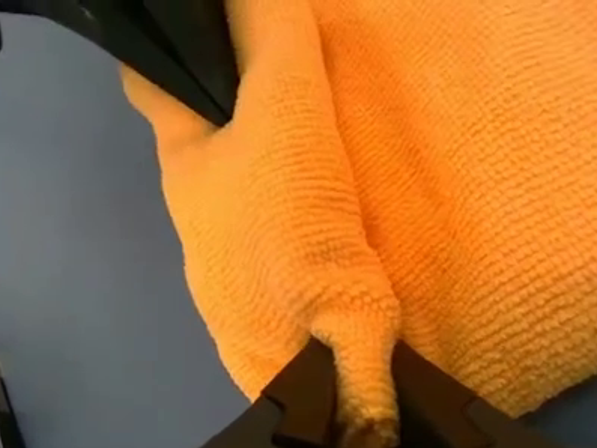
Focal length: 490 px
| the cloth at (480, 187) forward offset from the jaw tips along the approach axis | 1.4 cm. |
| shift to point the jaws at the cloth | 2.9 cm right; 3.5 cm up. |
